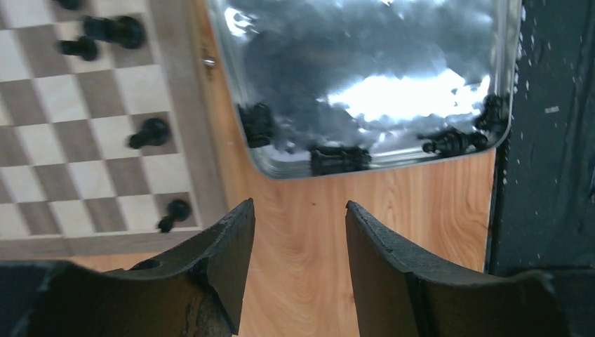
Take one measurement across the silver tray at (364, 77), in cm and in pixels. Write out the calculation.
Actual size ≈ 19.6 cm
Edge pixels: (230, 89), (512, 89)
Apparent size = 512 − 230 = 282 px
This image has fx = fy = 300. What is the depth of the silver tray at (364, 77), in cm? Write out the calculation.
Depth = focal length × actual size / apparent size = 300 × 19.6 / 282 = 20.9 cm
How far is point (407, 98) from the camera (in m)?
0.215
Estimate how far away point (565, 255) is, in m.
0.255
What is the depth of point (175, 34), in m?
0.189
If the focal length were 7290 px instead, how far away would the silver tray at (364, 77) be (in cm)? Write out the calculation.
Depth = focal length × actual size / apparent size = 7290 × 19.6 / 282 = 506.7 cm
